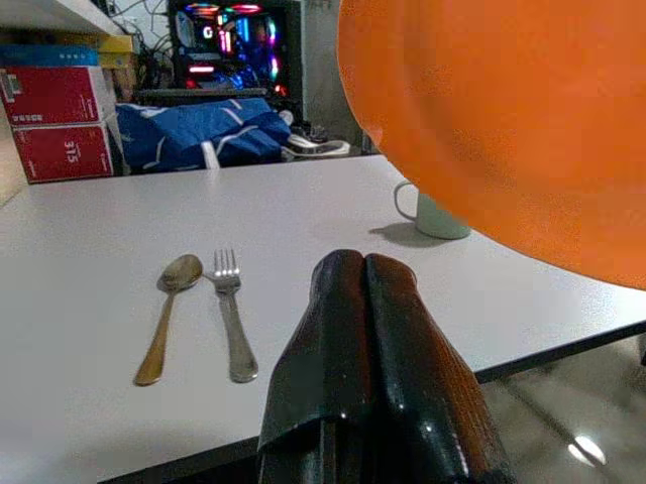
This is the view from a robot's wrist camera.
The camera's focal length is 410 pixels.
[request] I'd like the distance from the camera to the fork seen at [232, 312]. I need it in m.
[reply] 0.39 meters.
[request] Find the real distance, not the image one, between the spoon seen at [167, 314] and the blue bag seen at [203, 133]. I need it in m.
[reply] They're about 0.58 meters apart.
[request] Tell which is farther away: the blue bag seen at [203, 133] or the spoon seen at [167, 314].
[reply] I think the blue bag.
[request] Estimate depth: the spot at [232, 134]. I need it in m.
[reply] That's 0.91 meters.
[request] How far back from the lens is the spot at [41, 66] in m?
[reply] Close to 0.77 meters.
